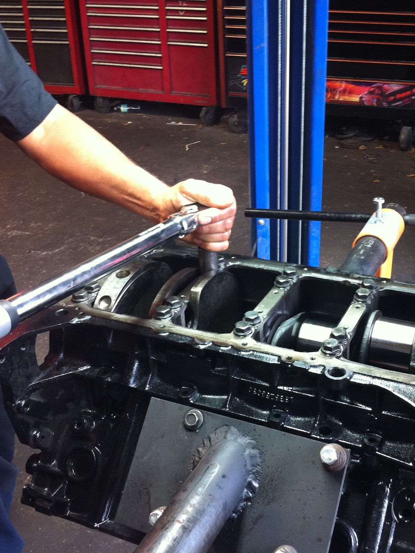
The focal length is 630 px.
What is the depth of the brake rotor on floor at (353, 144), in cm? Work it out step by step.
Edges: (340, 143), (363, 143)
Physical size ≈ 18.3 cm
Apparent size = 363 − 340 = 23 px
Distance = focal length × physical size / apparent size = 630 × 18.3 / 23 = 501.3 cm
